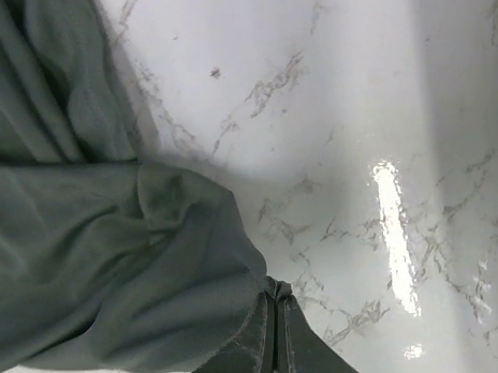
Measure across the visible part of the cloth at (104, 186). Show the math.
Real size: about 18.8 cm
Opposite edges: (104, 40), (104, 367)
Apparent size = 367 - 40 = 327 px
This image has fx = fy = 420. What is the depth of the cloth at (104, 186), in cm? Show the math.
Distance = focal length * real size / apparent size = 420 * 18.8 / 327 = 24.1 cm
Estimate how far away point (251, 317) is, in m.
0.118
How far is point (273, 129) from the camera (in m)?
0.225
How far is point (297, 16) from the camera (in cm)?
20.9
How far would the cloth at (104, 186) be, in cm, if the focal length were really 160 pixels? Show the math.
Distance = focal length * real size / apparent size = 160 * 18.8 / 327 = 9.2 cm
